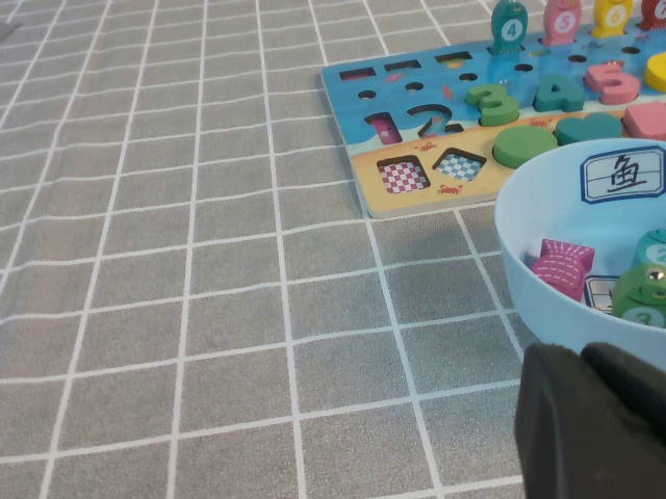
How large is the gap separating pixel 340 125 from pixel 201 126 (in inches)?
3.80

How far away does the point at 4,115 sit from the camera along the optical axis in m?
0.460

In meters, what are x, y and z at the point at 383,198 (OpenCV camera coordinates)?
(0.026, -0.031, 0.342)

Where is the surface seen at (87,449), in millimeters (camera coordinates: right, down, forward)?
(-96, 75, 247)

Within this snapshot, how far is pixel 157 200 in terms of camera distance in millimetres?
367

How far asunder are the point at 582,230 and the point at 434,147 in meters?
0.104

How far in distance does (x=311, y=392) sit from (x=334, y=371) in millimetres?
14

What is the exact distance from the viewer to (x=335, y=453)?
236 mm

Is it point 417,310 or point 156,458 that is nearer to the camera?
point 156,458

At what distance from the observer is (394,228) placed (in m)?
0.329

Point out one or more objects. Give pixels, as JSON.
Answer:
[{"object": "light blue plastic bowl", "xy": [542, 280]}]

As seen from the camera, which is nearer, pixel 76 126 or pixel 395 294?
pixel 395 294

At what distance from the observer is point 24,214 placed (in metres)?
0.368

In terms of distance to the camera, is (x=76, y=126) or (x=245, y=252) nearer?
(x=245, y=252)

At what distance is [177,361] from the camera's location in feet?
0.906

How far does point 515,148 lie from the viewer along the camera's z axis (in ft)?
1.154

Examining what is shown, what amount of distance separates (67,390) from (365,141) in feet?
0.705

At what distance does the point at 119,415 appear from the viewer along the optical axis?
10.16 inches
